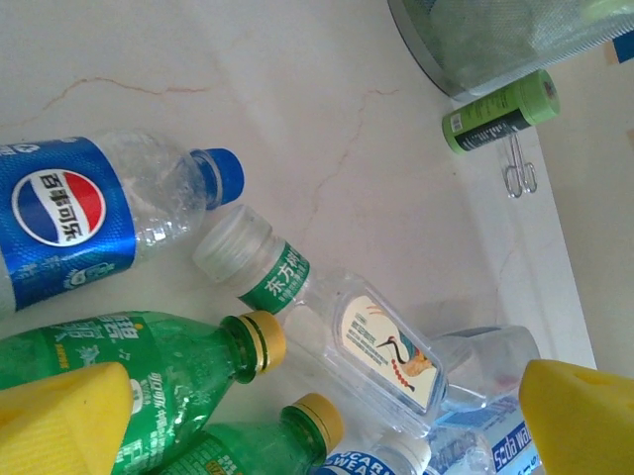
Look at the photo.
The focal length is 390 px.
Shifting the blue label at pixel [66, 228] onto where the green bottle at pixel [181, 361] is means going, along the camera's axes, 3.4 cm right, 4.8 cm down and 1.2 cm forward.
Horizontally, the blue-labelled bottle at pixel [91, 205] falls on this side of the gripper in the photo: left
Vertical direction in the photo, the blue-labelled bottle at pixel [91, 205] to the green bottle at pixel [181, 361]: down.
